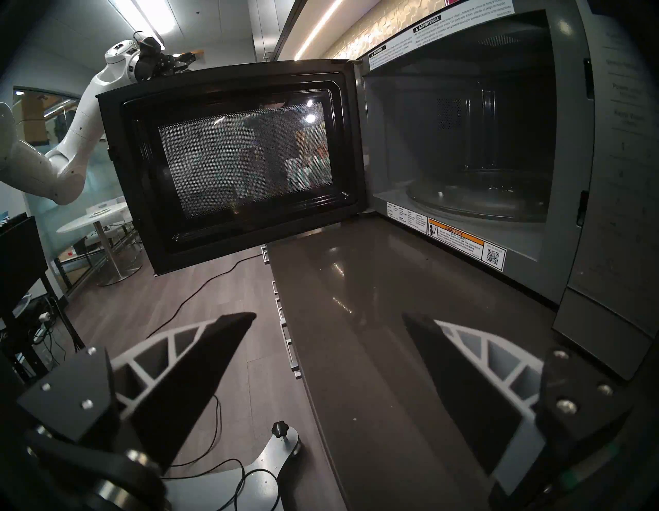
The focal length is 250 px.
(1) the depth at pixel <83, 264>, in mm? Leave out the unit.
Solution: 2887
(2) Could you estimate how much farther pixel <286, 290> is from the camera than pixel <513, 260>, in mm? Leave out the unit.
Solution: 78
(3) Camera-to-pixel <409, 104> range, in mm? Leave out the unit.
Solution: 468
